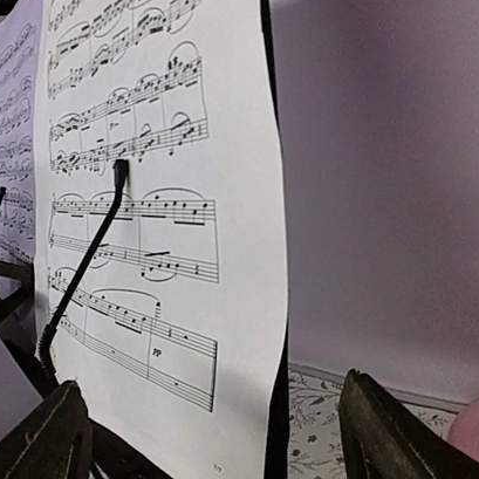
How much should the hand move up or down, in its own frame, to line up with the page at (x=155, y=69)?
Up 2.7 in.

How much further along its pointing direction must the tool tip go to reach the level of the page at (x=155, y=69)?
3.4 in.

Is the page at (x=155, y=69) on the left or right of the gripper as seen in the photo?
Left.

